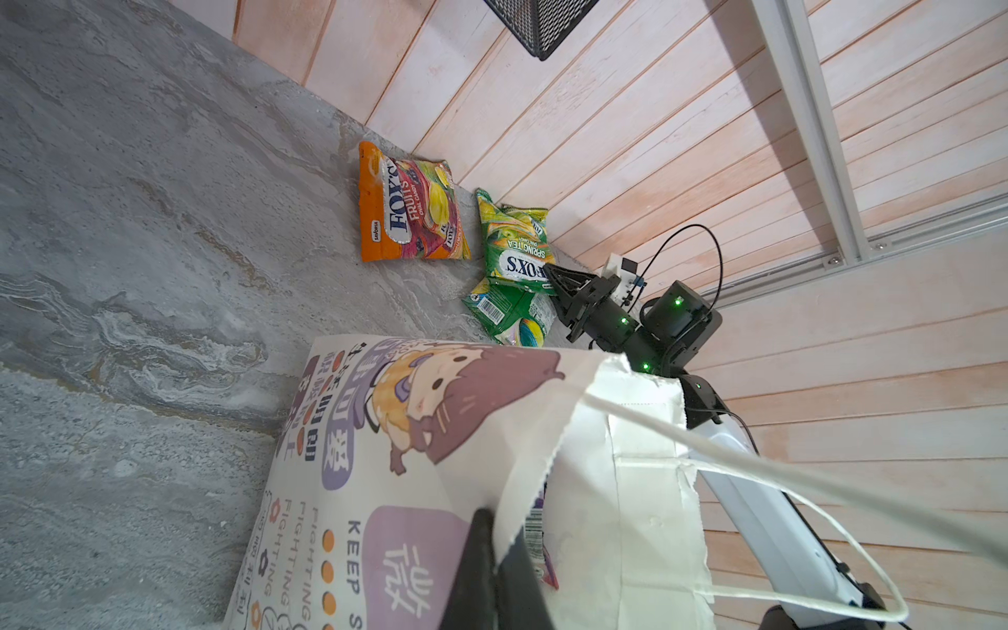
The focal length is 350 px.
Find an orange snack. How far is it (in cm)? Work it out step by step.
Pixel: (411, 226)
Endpoints: (413, 160), (415, 257)
Span in pixels = √((415 − 413)² + (257 − 160)²) = 97 px
Actual span ≈ 11.3 cm
Depth = focal length × actual span / span in pixels = 350 × 11.3 / 97 = 40.8 cm
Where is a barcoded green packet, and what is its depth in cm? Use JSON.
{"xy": [516, 316], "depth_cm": 48.6}
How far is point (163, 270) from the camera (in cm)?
27.3
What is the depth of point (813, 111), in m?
0.382
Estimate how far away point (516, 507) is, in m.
0.081
